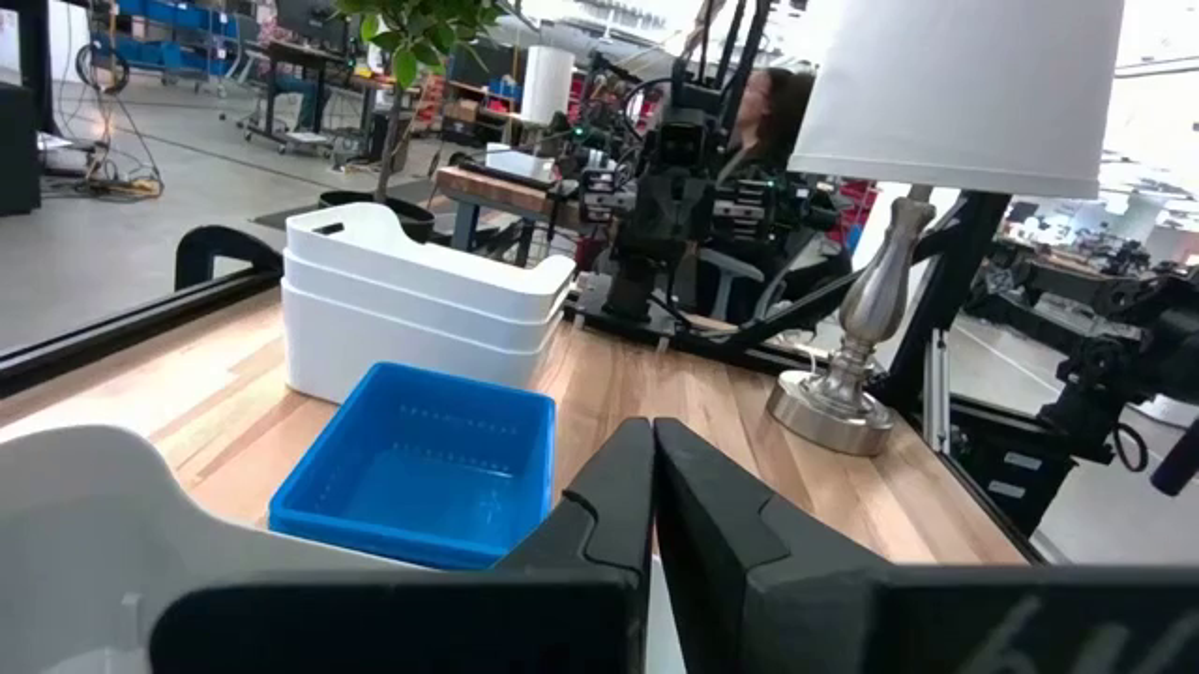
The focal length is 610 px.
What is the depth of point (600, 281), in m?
0.83
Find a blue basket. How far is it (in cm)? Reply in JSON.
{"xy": [418, 483], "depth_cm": 39.6}
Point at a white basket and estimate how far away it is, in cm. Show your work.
Pixel: (343, 337)
Opposite edges: (286, 338), (535, 370)
Apparent span = √((535 − 286)² + (370 − 338)²) = 251 px
Physical span ≈ 18.8 cm
Depth = focal length × physical span / apparent span = 610 × 18.8 / 251 = 45.7 cm
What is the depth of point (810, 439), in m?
0.63
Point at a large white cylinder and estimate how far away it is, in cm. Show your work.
Pixel: (551, 62)
Opposite edges: (542, 122), (551, 48)
Apparent span = √((551 − 542)² + (122 − 48)²) = 75 px
Physical span ≈ 25.9 cm
Depth = focal length × physical span / apparent span = 610 × 25.9 / 75 = 210.7 cm
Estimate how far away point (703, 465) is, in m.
0.08
